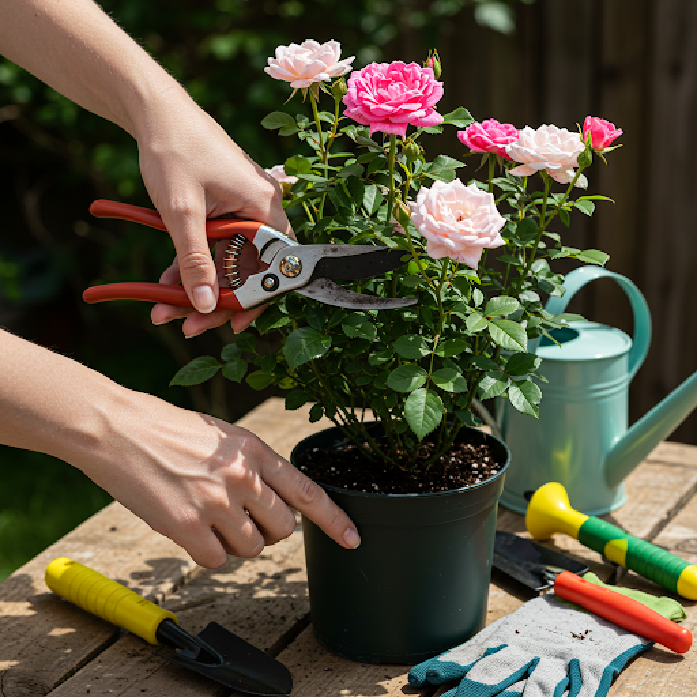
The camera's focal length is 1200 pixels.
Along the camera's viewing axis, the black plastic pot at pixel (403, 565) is 0.82m out.
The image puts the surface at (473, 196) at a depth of 0.75m.
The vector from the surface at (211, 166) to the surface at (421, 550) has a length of 0.30m.
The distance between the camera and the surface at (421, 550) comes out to 0.82m.
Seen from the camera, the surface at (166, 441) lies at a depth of 0.79m.
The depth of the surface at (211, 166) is 0.84m.
